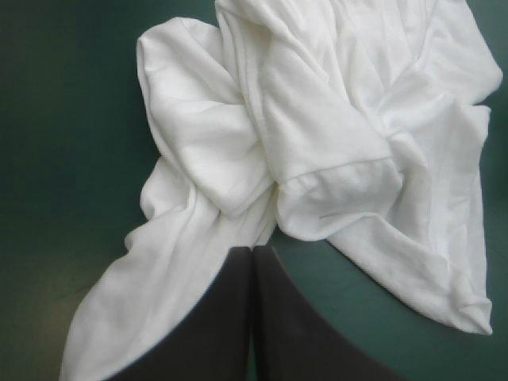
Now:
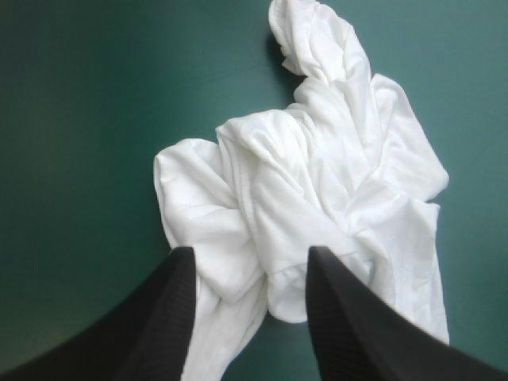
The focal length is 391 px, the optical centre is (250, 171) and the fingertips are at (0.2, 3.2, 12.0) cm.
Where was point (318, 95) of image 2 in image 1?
out of view
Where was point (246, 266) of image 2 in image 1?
[251, 174]
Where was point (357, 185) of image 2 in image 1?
[394, 77]
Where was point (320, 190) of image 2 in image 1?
[351, 77]
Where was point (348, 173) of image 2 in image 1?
[385, 58]
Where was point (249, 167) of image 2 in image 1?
[258, 49]
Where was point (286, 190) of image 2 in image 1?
[306, 74]
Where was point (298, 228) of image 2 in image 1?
[319, 124]
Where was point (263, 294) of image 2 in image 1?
[272, 206]
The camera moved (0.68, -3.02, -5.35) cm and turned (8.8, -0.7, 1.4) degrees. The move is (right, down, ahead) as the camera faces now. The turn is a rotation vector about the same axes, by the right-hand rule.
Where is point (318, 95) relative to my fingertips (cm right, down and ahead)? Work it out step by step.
In image 1: out of view, so can't triangulate
Estimated depth ≈ 31.3 cm
Right of the camera = (x - centre x) · depth / focal length = (318 - 250) · 31.3 / 391 = 5.4 cm
Down from the camera = (y - centre y) · depth / focal length = (95 - 171) · 31.3 / 391 = -6.1 cm
Offset = (right, down, depth) - fingertips = (5.4, -6.1, 31.3) - (0.2, 3.2, 12.0) = (5.2, -9.3, 19.3) cm
Would closing now pinch that exact spot? no
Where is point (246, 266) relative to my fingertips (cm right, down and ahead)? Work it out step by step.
In image 1: (251, 174)
Lens distortion: small
Without the rotation = (251, 174) rotated by (-8.8, 0.7, -1.4) degrees = (257, 235)
Parallax in y = 235 - 266 = -31 px
Pixels from centre = 235 - 171 = 64 px
Depth = (focal length · move down - pixels from centre · move ahead) / parallax = (391 · (-3.02) - 64 · (-5.35)) / (-31) = (-1180.82 - (-342.4)) / (-31) = -838.42 / (-31) = 27.0 cm
Right of the camera = (x - centre x) · depth / focal length = (246 - 250) · 27.0 / 391 = -0.3 cm
Down from the camera = (y - centre y) · depth / focal length = (266 - 171) · 27.0 / 391 = 6.6 cm
Offset = (right, down, depth) - fingertips = (-0.3, 6.6, 27.0) - (0.2, 3.2, 12.0) = (-0.5, 3.4, 15.0) cm
Would closing now pinch that exact spot? no
